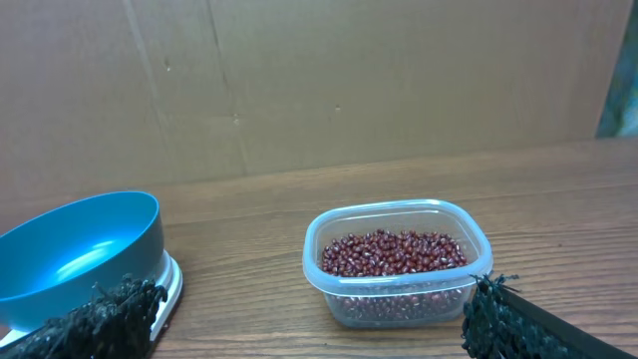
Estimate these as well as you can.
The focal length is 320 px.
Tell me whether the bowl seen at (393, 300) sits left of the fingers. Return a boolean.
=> False
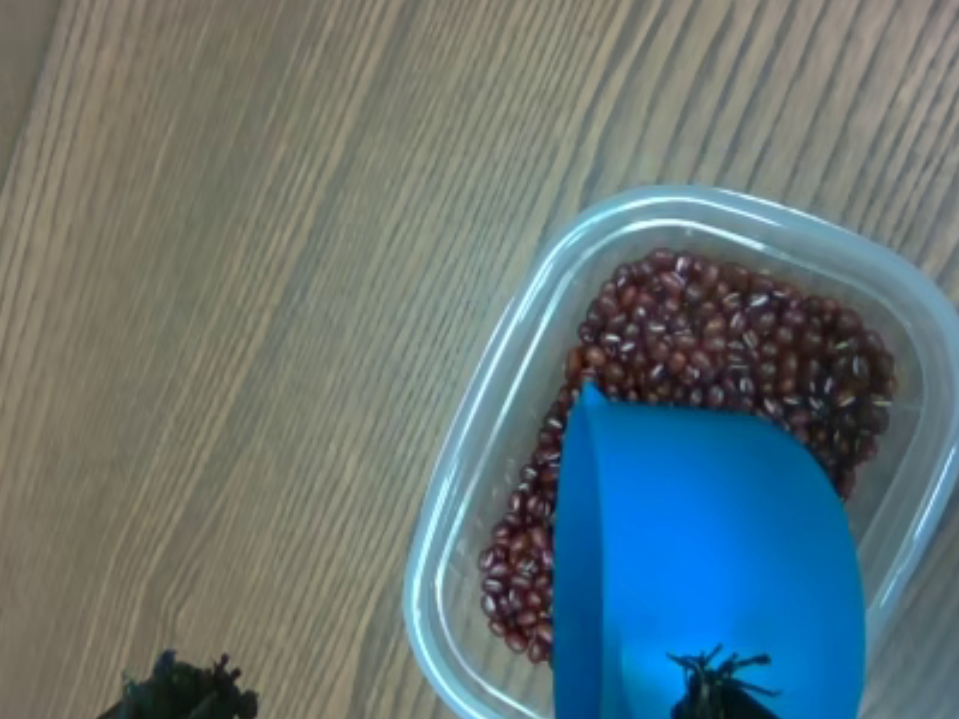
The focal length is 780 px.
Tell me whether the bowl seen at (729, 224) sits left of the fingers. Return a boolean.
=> False
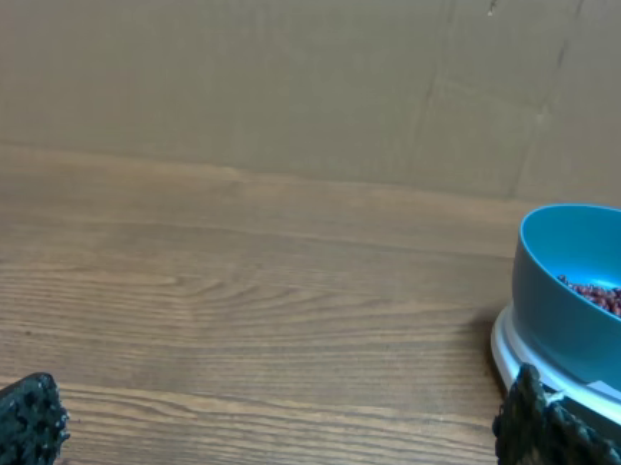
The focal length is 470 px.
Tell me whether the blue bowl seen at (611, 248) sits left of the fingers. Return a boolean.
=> False
